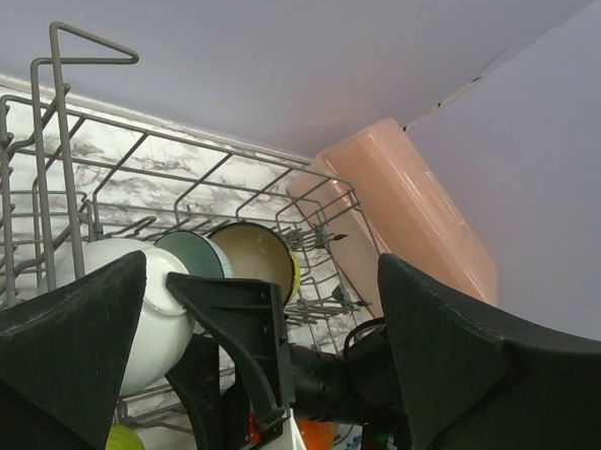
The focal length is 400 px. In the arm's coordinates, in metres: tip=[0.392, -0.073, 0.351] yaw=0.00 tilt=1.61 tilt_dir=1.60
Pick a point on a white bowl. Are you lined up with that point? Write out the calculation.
White bowl: at (164, 333)
Spot straight below the gripper: (7, 437)
Error right in the image ≈ 0.034 m
Error up in the image ≈ 0.036 m
Image right, in the arm's axes = (cos(yaw), sin(yaw)) = (cos(0.00), sin(0.00)) = (1.000, 0.000)
Image up, in the arm's axes = (-sin(yaw), cos(yaw)) = (0.000, 1.000)
Move = error right × image right + error up × image up = 0.034 × (1.000, 0.000) + 0.036 × (0.000, 1.000) = (0.034, 0.036) m
New position = tip + move = (0.392, -0.073) + (0.034, 0.036) = (0.426, -0.037) m
Distance to move = √(0.034² + 0.036²) = 0.050 m
Lined up (within 0.02 m)? 0.050 ≥ 0.02, so no
